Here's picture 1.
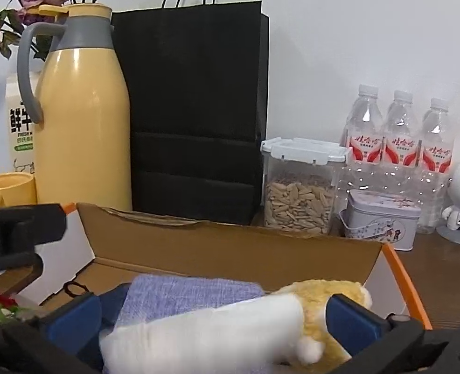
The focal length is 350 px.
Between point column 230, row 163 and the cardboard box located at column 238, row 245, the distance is 7.6 inches.
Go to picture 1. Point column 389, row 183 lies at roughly 20.2 inches from the camera.
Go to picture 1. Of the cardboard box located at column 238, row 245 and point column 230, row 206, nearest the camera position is the cardboard box located at column 238, row 245.
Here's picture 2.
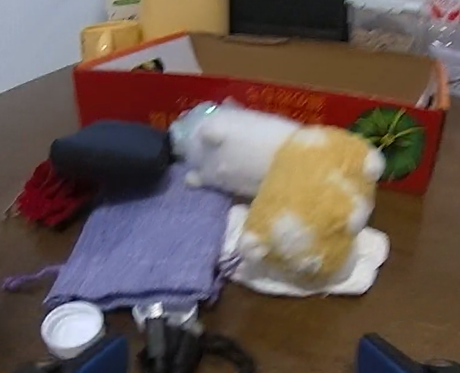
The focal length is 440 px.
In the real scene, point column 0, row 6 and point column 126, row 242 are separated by 46.6 inches, point to point.
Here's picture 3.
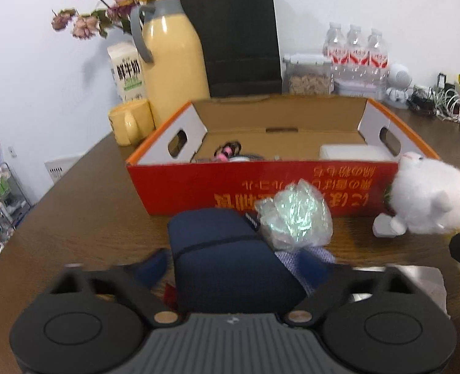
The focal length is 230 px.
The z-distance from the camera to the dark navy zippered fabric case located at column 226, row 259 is 5.4 inches.
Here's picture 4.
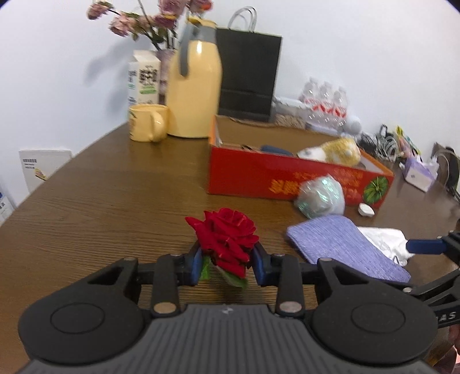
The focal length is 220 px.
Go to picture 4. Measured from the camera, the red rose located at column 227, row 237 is 5.1 inches away.
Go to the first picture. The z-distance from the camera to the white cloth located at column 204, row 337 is 6.6 inches.
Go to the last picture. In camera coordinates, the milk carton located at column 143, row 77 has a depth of 19.6 inches.
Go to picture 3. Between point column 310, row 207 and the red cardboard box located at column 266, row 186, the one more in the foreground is point column 310, row 207.
